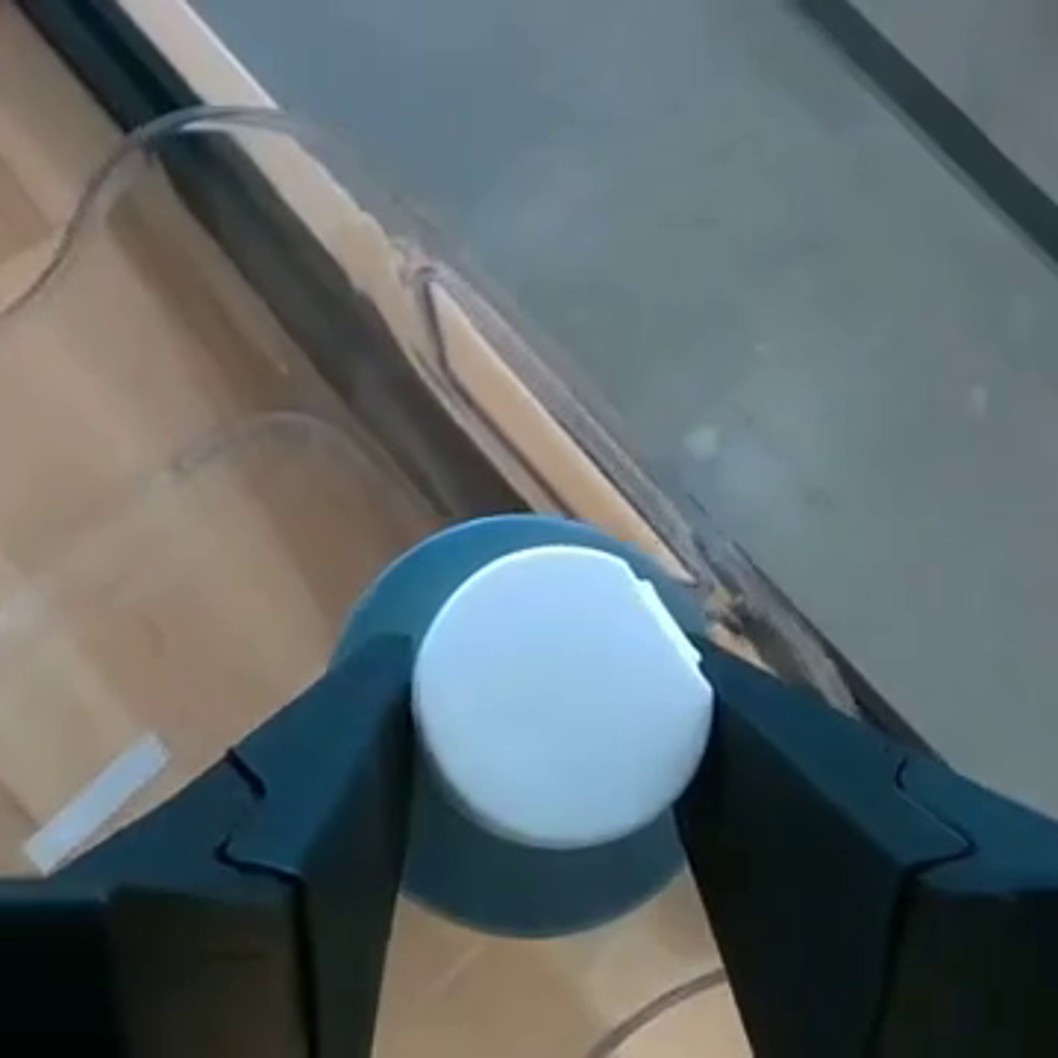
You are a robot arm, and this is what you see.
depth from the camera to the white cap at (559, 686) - 9 cm.
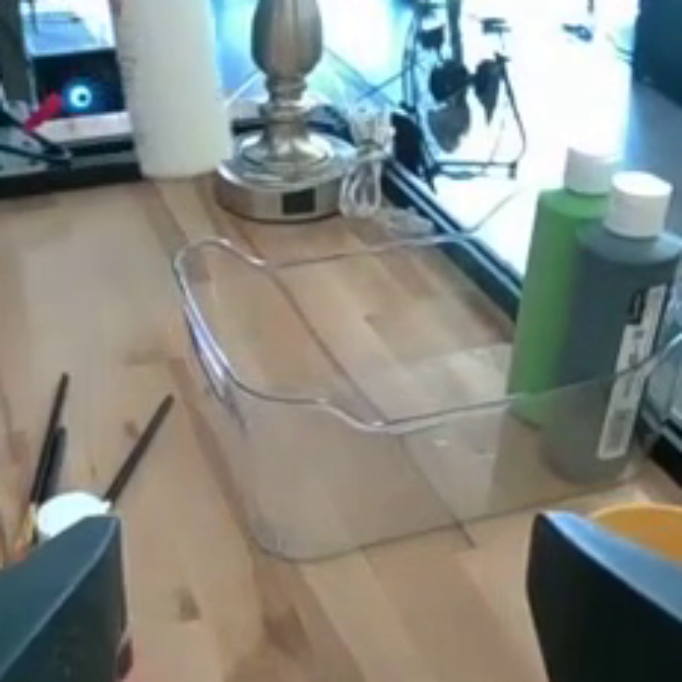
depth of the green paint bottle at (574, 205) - 49 cm.
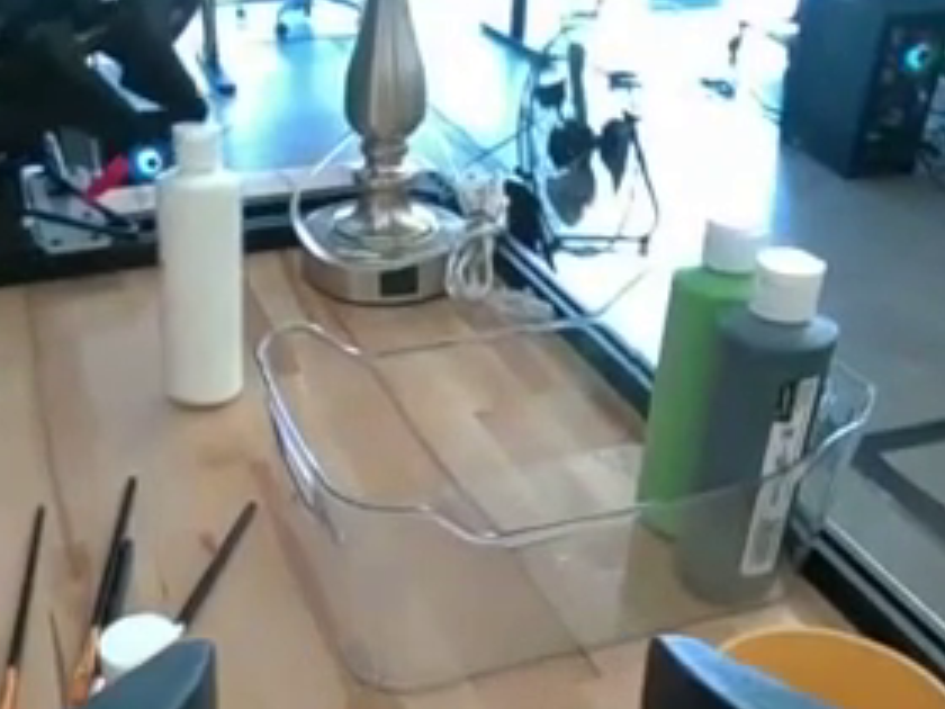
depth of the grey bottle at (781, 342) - 45 cm.
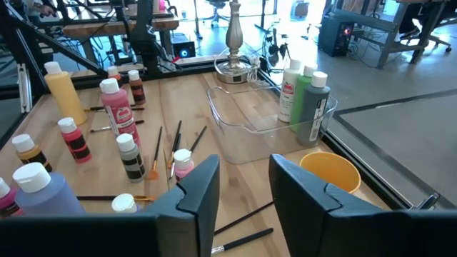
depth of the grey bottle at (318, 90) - 45 cm.
